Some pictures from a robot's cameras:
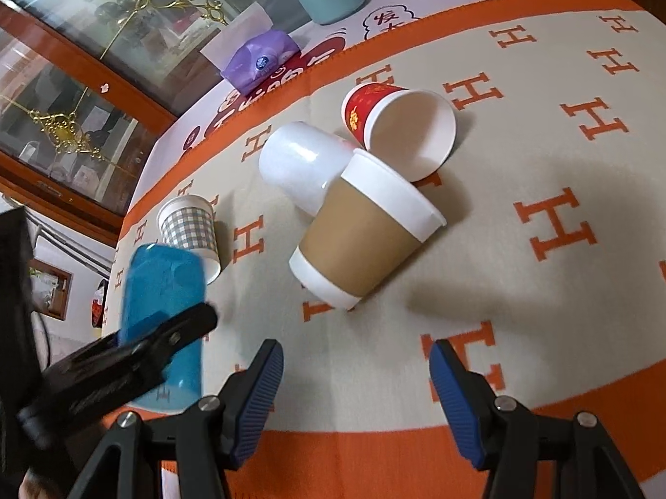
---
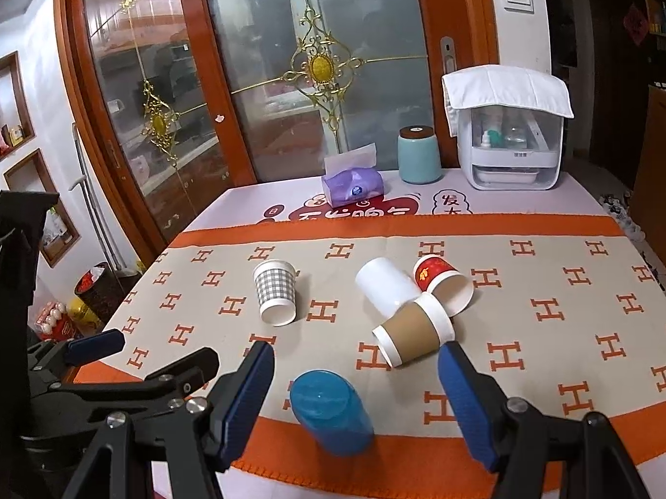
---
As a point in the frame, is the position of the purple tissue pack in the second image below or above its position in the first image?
below
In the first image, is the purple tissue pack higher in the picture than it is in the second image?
yes
